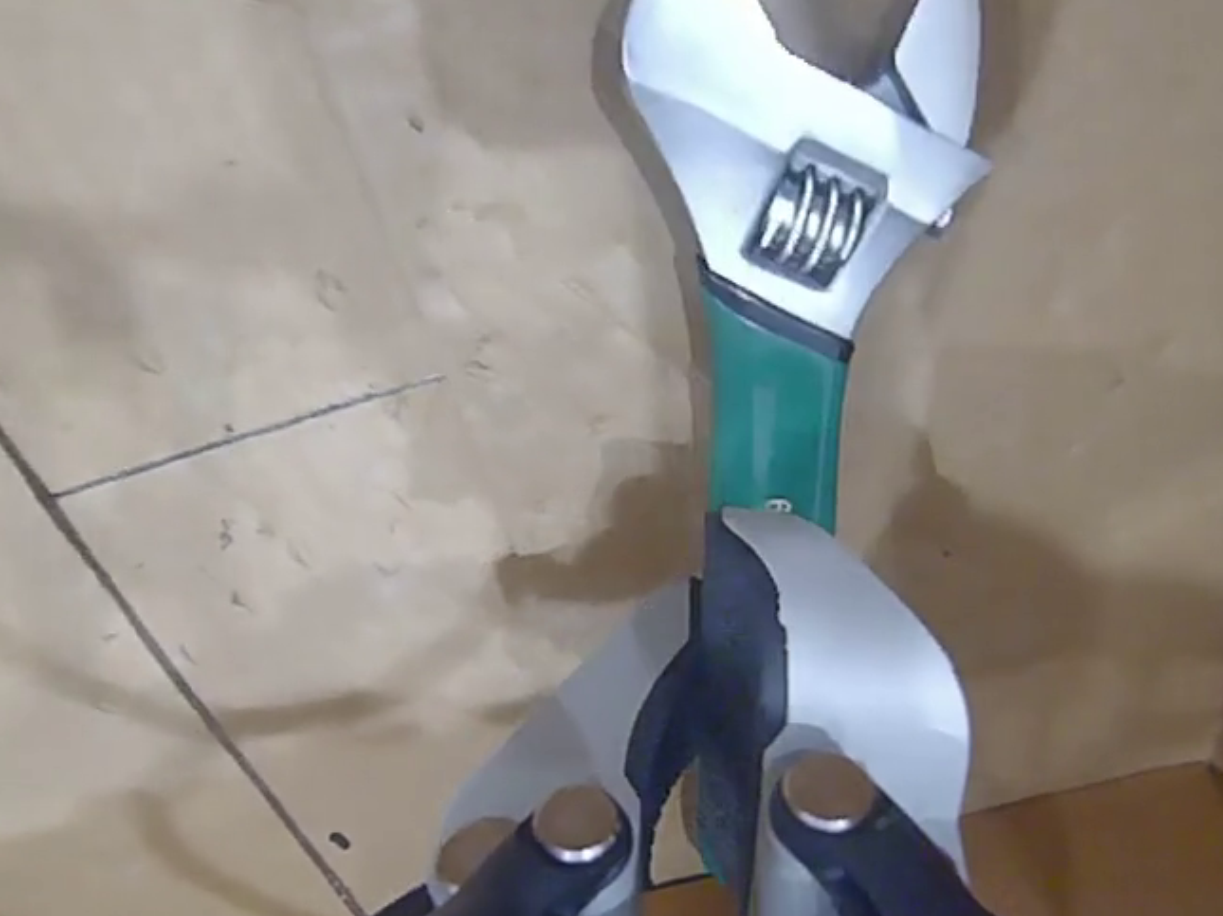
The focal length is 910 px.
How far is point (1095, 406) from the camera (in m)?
0.13
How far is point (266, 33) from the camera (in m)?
0.10
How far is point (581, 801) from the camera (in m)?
0.09
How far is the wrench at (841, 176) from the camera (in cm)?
10.6
